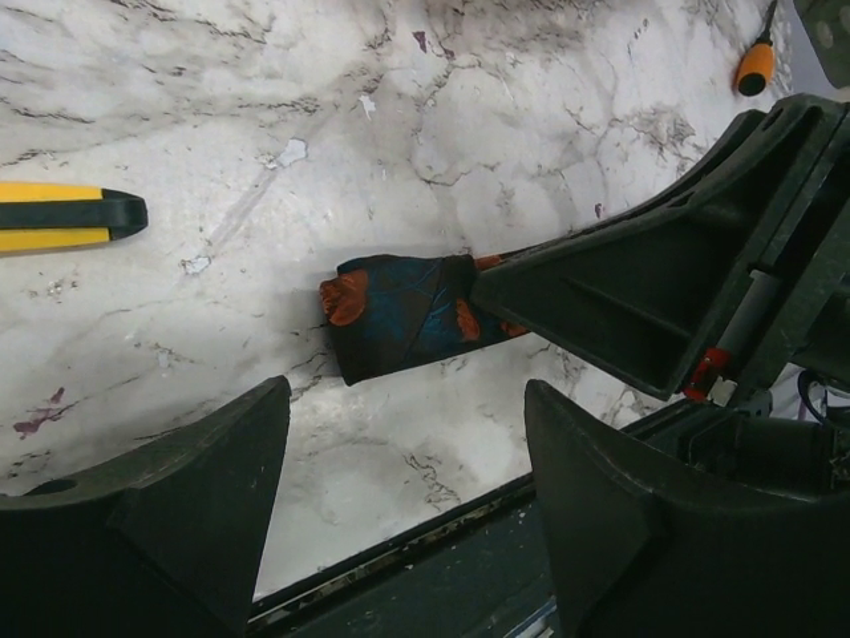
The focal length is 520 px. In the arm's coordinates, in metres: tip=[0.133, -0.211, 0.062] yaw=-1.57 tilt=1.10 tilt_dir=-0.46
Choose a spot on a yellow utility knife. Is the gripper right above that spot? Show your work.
Yellow utility knife: pixel (43, 215)
Spot straight below the gripper: (312, 382)
Gap right in the picture ≈ -0.083 m
Gap up in the picture ≈ 0.045 m
Picture right, in the arm's axes = (cos(yaw), sin(yaw)) = (cos(-1.57), sin(-1.57)) = (0.001, -1.000)
Picture up, in the arm's axes = (-sin(yaw), cos(yaw)) = (1.000, 0.001)
Move = gap right · picture right + gap up · picture up = -0.083 · (0.001, -1.000) + 0.045 · (1.000, 0.001) = (0.045, 0.083) m
New position = tip + move = (0.133, -0.211) + (0.045, 0.083) = (0.178, -0.128) m
Length of the move = √(0.045² + 0.083²) = 0.094 m
Lined up (within 0.02 m)? 0.094 ≥ 0.02, so no
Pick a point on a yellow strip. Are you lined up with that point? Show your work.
Yellow strip: pixel (60, 238)
Spot straight below the gripper: (312, 382)
Gap right in the picture ≈ -0.079 m
Gap up in the picture ≈ 0.040 m
Picture right, in the arm's axes = (cos(yaw), sin(yaw)) = (cos(-1.57), sin(-1.57)) = (0.001, -1.000)
Picture up, in the arm's axes = (-sin(yaw), cos(yaw)) = (1.000, 0.001)
Move = gap right · picture right + gap up · picture up = -0.079 · (0.001, -1.000) + 0.040 · (1.000, 0.001) = (0.040, 0.079) m
New position = tip + move = (0.133, -0.211) + (0.040, 0.079) = (0.173, -0.132) m
Length of the move = √(0.040² + 0.079²) = 0.089 m
Lined up (within 0.02 m)? 0.089 ≥ 0.02, so no
